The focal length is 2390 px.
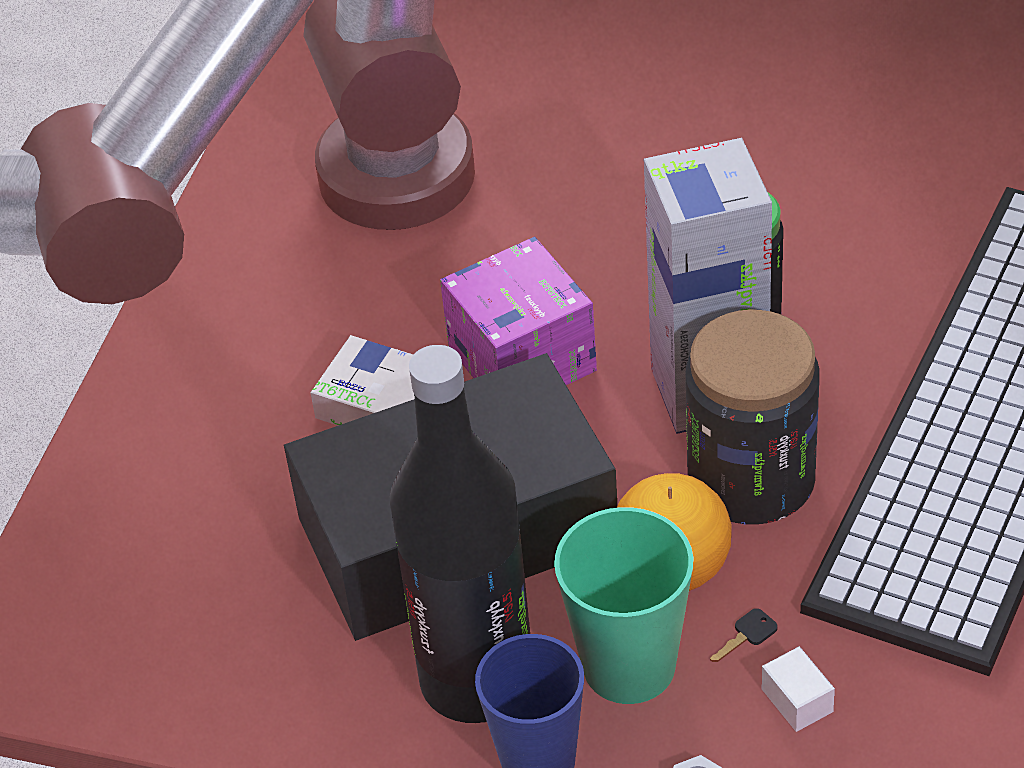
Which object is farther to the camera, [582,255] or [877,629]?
[582,255]

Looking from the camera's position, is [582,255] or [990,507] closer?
[990,507]

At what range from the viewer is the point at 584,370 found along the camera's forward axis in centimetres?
173.9

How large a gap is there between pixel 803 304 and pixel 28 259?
1256 mm

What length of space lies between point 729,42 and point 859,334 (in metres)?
0.348

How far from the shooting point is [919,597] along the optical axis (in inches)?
61.77

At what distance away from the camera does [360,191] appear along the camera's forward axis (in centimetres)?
184.3

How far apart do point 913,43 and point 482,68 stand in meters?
0.357

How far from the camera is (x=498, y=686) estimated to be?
1.489 metres

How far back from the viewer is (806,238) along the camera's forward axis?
1826 mm

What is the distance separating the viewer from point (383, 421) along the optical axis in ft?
5.314

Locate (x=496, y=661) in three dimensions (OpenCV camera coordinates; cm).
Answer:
(-1.0, 17.1, 147.6)

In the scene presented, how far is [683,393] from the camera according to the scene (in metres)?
1.671

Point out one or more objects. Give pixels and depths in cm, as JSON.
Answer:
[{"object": "bottle", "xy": [455, 541], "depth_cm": 140.8}]

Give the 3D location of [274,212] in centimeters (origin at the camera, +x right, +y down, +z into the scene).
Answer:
(-18.7, -13.5, 188.5)

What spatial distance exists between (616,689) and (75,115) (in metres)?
0.537

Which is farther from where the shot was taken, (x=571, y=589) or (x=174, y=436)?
(x=174, y=436)

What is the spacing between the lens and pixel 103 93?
116.32 inches
